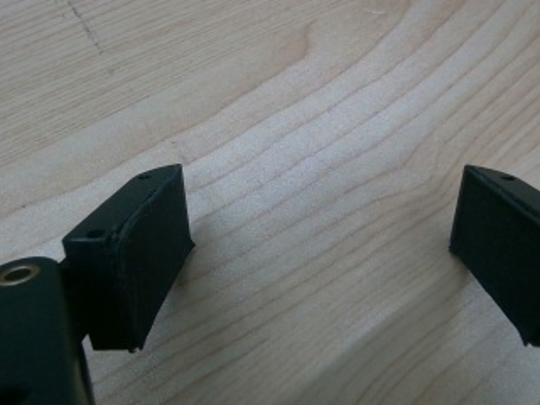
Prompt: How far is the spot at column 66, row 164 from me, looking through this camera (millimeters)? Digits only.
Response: 120

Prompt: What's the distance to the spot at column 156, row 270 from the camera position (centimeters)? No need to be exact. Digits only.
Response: 8

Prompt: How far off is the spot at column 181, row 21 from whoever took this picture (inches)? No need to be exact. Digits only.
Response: 6

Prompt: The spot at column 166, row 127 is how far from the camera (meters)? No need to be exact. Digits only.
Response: 0.12

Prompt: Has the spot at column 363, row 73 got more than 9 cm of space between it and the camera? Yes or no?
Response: yes

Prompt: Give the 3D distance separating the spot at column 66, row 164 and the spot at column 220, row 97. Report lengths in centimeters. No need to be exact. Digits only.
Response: 5

